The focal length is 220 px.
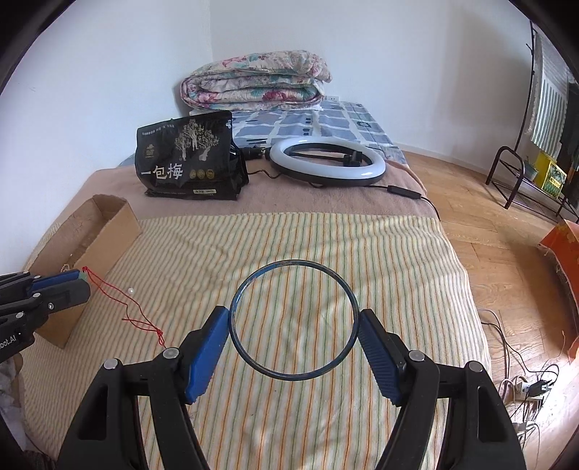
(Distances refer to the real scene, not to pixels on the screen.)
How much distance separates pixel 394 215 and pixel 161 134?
43.9 centimetres

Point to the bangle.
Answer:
(347,289)

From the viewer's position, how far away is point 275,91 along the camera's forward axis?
0.86 meters

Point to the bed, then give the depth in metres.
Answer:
[290, 246], 0.284 metres

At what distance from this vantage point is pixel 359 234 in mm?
297

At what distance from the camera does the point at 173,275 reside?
256mm

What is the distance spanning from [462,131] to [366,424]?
6.288ft

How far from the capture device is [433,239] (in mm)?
288

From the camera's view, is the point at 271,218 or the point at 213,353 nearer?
the point at 213,353

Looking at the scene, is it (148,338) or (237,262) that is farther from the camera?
(237,262)

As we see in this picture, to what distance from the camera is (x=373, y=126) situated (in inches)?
30.91

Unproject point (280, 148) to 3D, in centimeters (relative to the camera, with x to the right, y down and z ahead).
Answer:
(-2.3, -22.6, 45.6)

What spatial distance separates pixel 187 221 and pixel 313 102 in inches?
36.36

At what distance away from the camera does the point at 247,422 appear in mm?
150

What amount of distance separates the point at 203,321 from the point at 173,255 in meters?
0.12

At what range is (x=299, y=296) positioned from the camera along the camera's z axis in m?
0.24

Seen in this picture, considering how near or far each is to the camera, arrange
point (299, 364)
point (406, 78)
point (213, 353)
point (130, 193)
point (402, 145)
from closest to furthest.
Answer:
1. point (213, 353)
2. point (299, 364)
3. point (130, 193)
4. point (406, 78)
5. point (402, 145)

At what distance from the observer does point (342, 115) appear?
900 mm

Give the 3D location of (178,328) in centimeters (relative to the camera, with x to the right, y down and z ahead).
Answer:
(-12.1, 8.4, 20.9)
